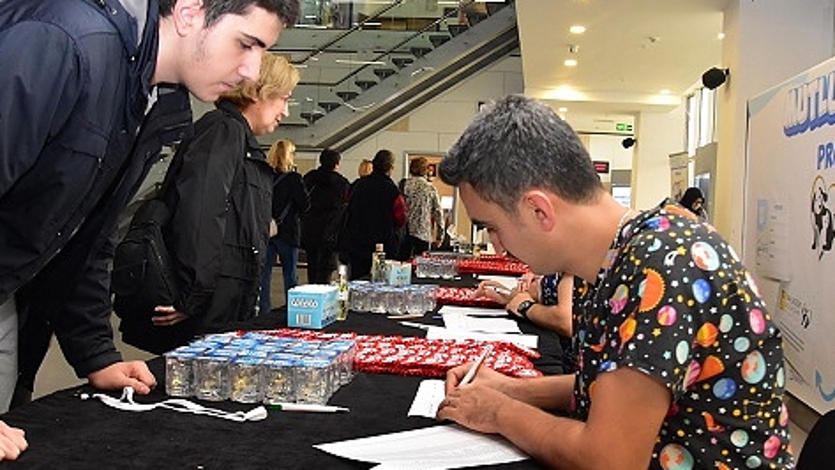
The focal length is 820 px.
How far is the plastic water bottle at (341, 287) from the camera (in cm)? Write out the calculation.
Edges: (339, 261), (344, 320)
Physical size ≈ 17.0 cm
Apparent size = √((344 - 339)² + (320 - 261)²) = 59 px
Distance from the camera = focal length × physical size / apparent size = 820 × 17.0 / 59 = 236.3 cm
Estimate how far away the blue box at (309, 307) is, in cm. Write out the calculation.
Edges: (286, 307), (337, 307)
Physical size ≈ 13.4 cm
Apparent size = 337 - 286 = 51 px
Distance from the camera = focal length × physical size / apparent size = 820 × 13.4 / 51 = 215.5 cm
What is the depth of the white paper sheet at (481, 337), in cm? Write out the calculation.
Edges: (426, 334), (537, 343)
Physical size ≈ 29.0 cm
Apparent size = √((537 - 426)² + (343 - 334)²) = 111 px
Distance from the camera = focal length × physical size / apparent size = 820 × 29.0 / 111 = 214.2 cm
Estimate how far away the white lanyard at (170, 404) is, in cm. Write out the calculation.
Edges: (78, 395), (268, 415)
Physical size ≈ 29.5 cm
Apparent size = √((268 - 78)² + (415 - 395)²) = 191 px
Distance from the camera = focal length × physical size / apparent size = 820 × 29.5 / 191 = 126.6 cm
